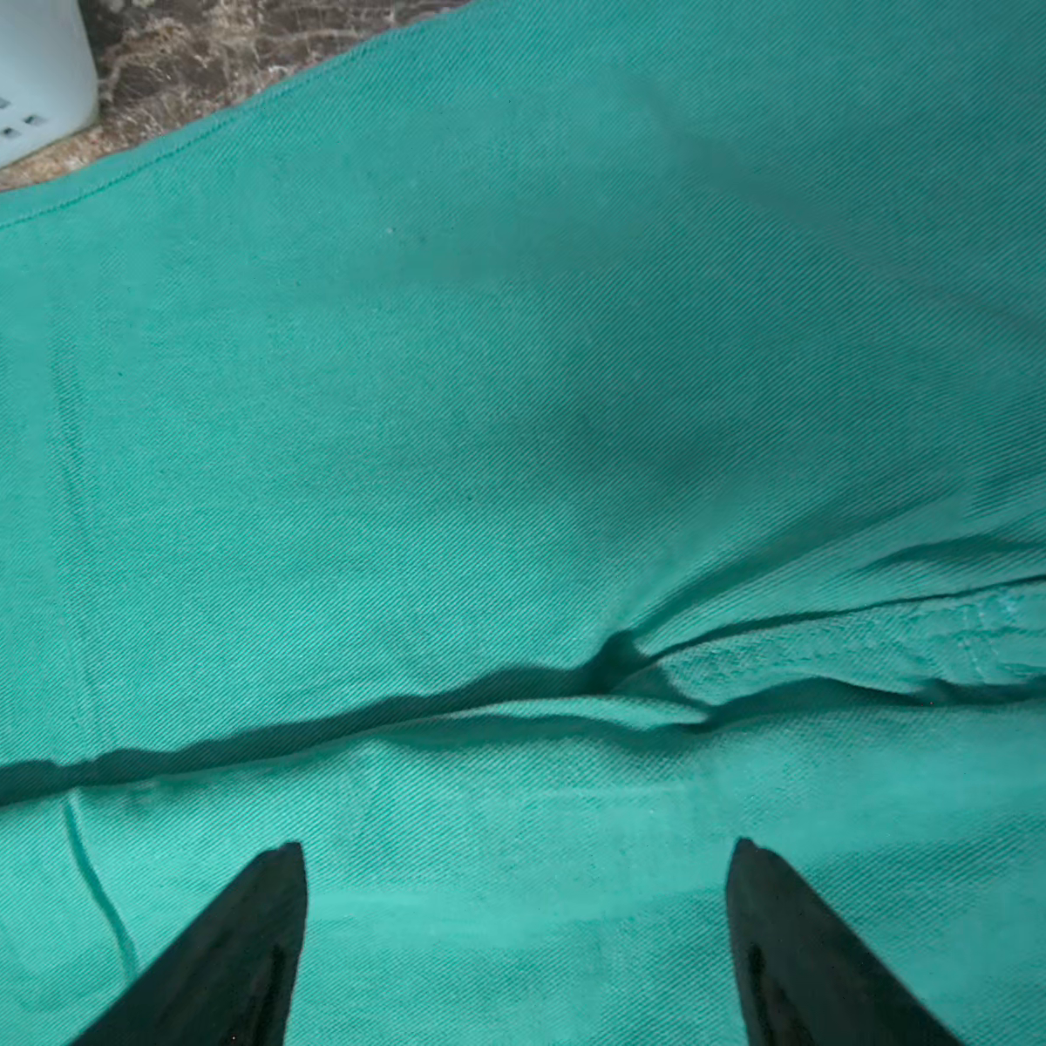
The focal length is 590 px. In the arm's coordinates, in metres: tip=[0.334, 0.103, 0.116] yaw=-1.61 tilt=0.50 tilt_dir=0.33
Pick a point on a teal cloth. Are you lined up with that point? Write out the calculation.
Teal cloth: at (659, 430)
Spot straight below the gripper: (566, 707)
Offset right in the image ≈ 0.028 m
Offset up in the image ≈ 0.081 m
Image right, in the arm's axes = (cos(yaw), sin(yaw)) = (cos(-1.61), sin(-1.61)) = (-0.039, -0.999)
Image up, in the arm's axes = (-sin(yaw), cos(yaw)) = (0.999, -0.039)
Move = offset right × image right + offset up × image up = 0.028 × (-0.039, -0.999) + 0.081 × (0.999, -0.039) = (0.080, -0.031) m
Target = tip + move = (0.334, 0.103) + (0.080, -0.031) = (0.414, 0.072) m
Length of the move = √(0.080² + (-0.031)²) = 0.086 m
Lined up (within 0.02 m)? 0.086 ≥ 0.02, so no
